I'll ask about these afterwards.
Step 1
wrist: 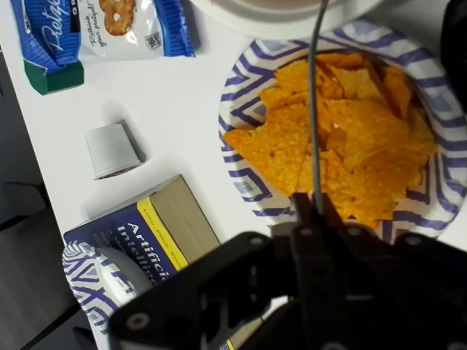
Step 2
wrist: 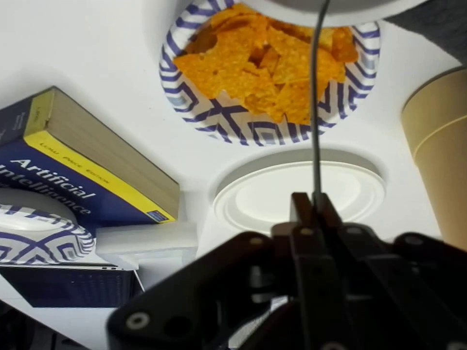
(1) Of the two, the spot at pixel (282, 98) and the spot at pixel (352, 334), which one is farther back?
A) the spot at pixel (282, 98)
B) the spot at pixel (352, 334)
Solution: A
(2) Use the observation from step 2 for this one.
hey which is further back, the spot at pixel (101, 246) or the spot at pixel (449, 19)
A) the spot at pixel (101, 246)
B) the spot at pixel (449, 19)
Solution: A
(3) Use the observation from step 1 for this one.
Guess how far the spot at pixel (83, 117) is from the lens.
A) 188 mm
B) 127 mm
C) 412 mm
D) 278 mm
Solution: C
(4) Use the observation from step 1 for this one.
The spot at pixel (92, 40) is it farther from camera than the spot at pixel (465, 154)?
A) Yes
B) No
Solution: A
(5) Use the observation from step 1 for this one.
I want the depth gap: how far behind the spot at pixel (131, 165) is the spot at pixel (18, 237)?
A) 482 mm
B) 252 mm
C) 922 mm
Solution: C
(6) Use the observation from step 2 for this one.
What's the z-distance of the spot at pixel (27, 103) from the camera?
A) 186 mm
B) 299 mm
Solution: B
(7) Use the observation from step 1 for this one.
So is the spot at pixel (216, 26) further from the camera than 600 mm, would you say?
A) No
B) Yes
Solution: A
